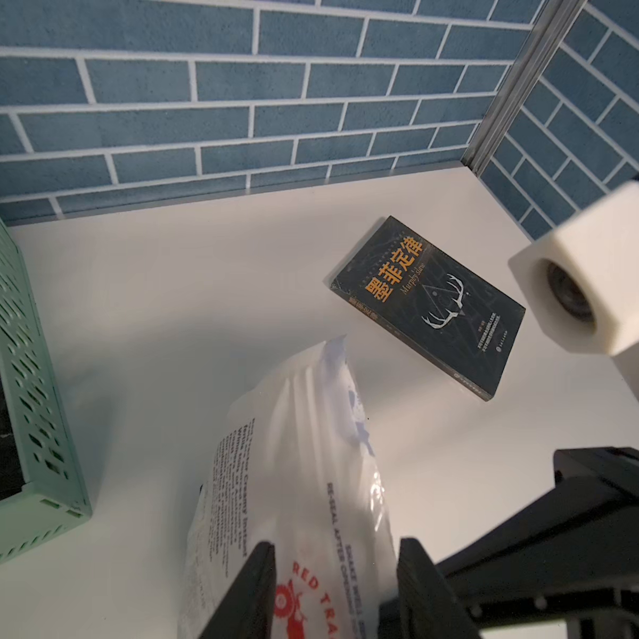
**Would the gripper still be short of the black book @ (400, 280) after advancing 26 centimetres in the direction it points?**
yes

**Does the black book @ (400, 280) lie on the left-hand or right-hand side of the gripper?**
Easy: right.

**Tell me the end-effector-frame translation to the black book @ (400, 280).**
You'd move 7.3 centimetres right, 4.2 centimetres down and 34.1 centimetres forward.

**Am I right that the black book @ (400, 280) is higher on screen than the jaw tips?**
Yes.

